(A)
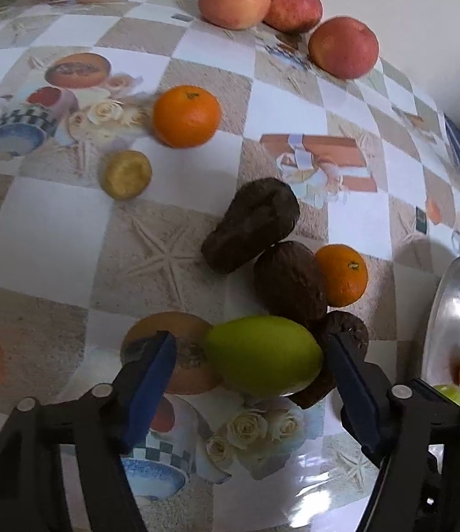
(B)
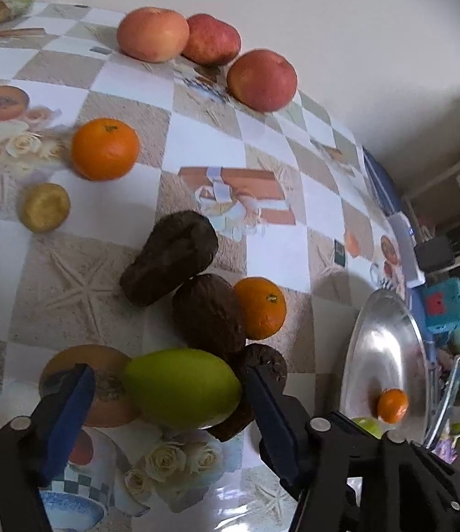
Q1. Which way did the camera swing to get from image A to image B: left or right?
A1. Right.

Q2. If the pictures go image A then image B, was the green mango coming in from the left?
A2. No.

